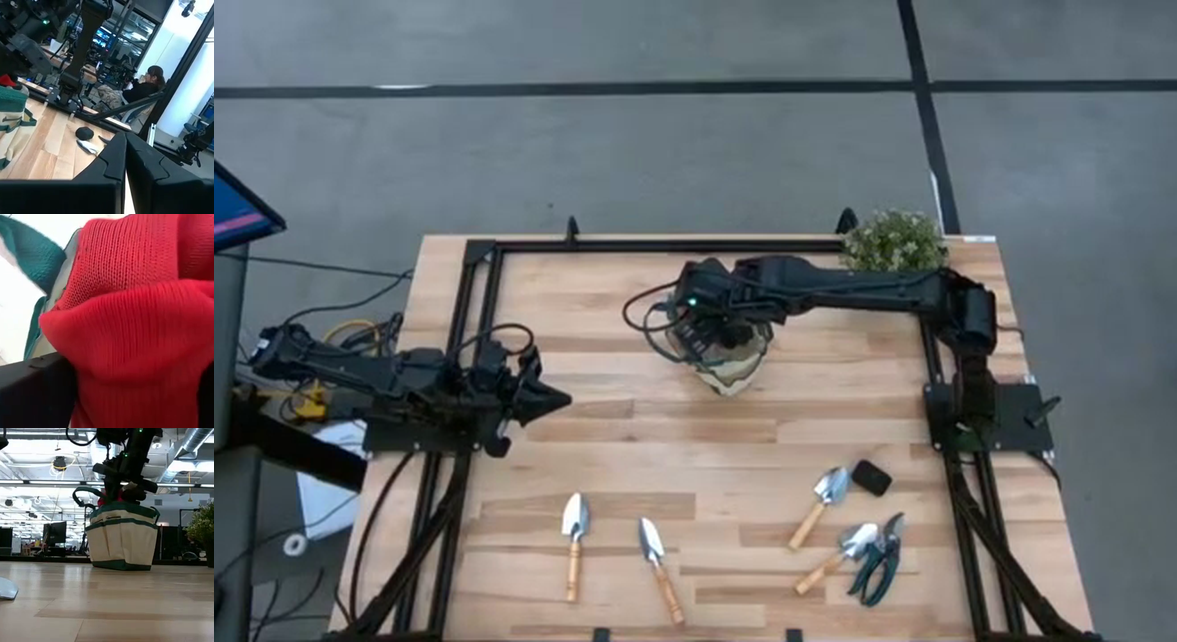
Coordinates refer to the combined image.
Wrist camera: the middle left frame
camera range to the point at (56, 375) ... 74 mm
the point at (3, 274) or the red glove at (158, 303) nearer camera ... the red glove at (158, 303)
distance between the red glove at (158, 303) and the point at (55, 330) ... 43 mm
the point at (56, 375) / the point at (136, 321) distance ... 36 mm
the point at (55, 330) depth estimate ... 81 mm
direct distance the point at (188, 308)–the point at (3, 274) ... 276 mm
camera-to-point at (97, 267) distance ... 70 mm
